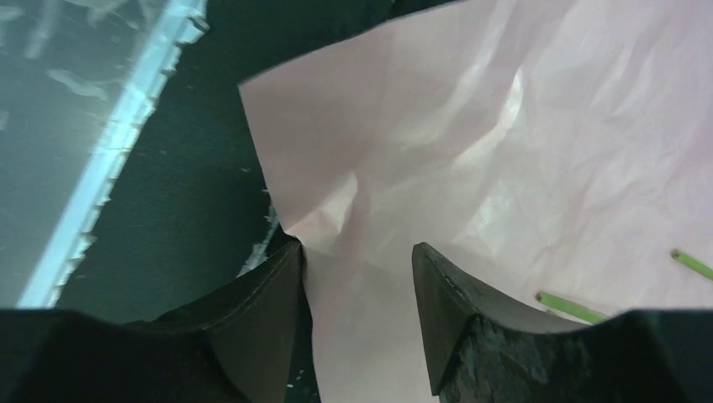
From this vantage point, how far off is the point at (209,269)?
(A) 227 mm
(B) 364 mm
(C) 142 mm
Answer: C
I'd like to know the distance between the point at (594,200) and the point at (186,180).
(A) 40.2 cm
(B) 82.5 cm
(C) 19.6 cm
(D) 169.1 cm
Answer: C
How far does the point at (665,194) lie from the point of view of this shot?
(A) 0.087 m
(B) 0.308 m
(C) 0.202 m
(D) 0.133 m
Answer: C
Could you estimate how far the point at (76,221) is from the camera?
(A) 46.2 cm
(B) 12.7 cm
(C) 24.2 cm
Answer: B
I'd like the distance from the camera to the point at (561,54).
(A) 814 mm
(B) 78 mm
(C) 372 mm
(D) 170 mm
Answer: D
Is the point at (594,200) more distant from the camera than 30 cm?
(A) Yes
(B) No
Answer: B
